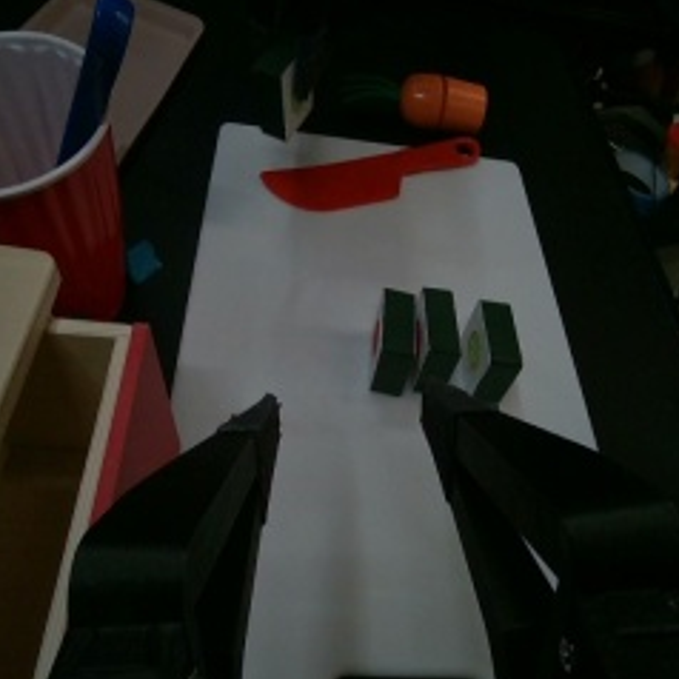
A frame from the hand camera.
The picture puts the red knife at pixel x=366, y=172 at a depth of 0.364 meters.
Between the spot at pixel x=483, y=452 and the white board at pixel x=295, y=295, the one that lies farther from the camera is the white board at pixel x=295, y=295.
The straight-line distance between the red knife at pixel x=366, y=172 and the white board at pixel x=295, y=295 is 0.115 meters.
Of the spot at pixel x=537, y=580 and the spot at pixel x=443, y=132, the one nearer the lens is the spot at pixel x=537, y=580.
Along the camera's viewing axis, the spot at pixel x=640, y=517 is 0.072 meters out.
